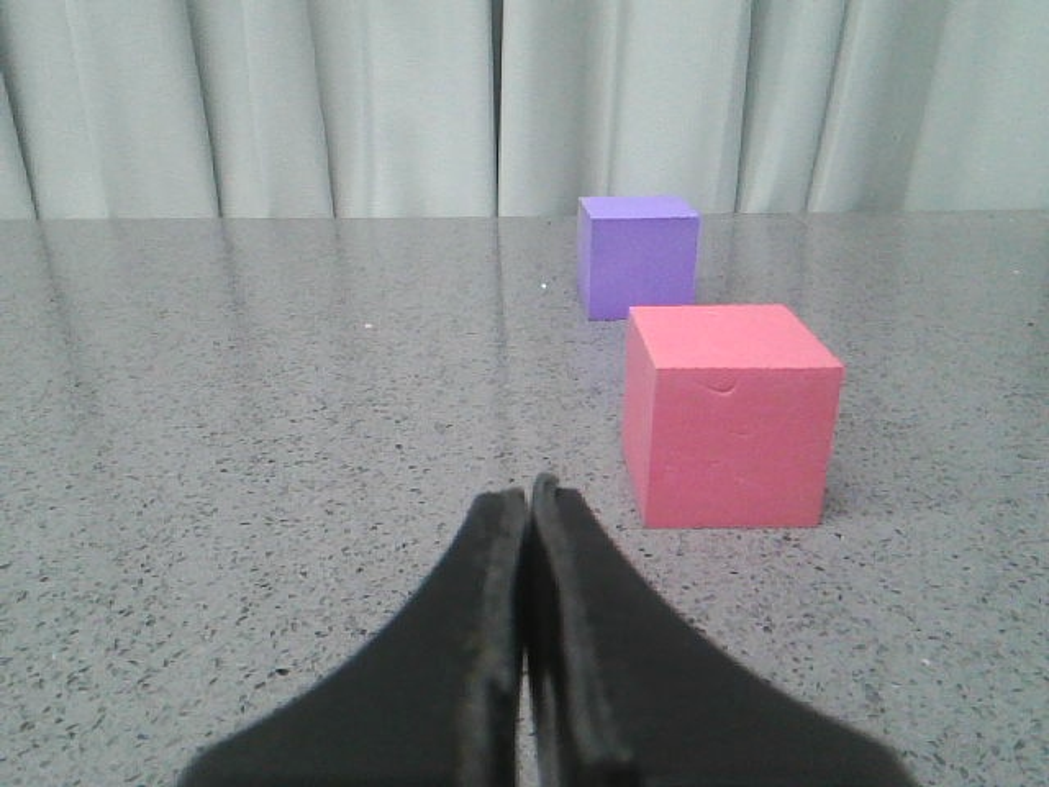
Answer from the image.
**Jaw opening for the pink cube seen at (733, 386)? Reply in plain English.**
To fit around the pink cube seen at (733, 386), the fingers should spread 7.6 centimetres.

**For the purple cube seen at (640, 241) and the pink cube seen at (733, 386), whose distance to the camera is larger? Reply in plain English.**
Of the purple cube seen at (640, 241) and the pink cube seen at (733, 386), the camera is farther from the purple cube.

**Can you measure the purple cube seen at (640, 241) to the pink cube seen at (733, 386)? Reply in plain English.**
Going straight from the purple cube seen at (640, 241) to the pink cube seen at (733, 386) covers 20.8 centimetres.

